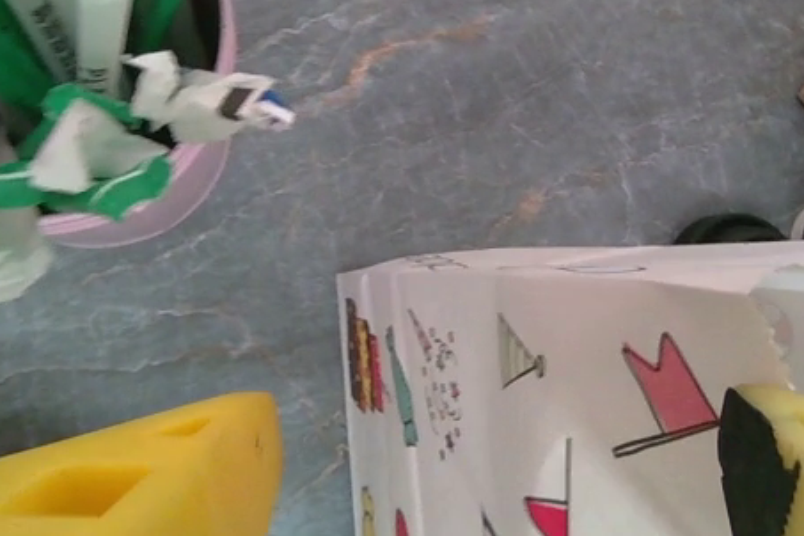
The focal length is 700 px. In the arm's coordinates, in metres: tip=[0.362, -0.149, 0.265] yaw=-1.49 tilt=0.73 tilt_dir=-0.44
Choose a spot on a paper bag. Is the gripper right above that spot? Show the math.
Paper bag: at (607, 478)
Spot straight below the gripper: (278, 325)
Error right in the picture ≈ 0.033 m
Error up in the picture ≈ -0.017 m
Picture right, in the arm's axes = (cos(yaw), sin(yaw)) = (cos(-1.49), sin(-1.49)) = (0.081, -0.997)
Picture up, in the arm's axes = (-sin(yaw), cos(yaw)) = (0.997, 0.081)
Move = error right × picture right + error up × picture up = 0.033 × (0.081, -0.997) + (-0.017) × (0.997, 0.081) = (-0.014, -0.034) m
New position = tip + move = (0.362, -0.149) + (-0.014, -0.034) = (0.348, -0.183) m
Distance to move = √((-0.014)² + (-0.034)²) = 0.037 m
Lined up (within 0.02 m)? 0.037 ≥ 0.02, so no
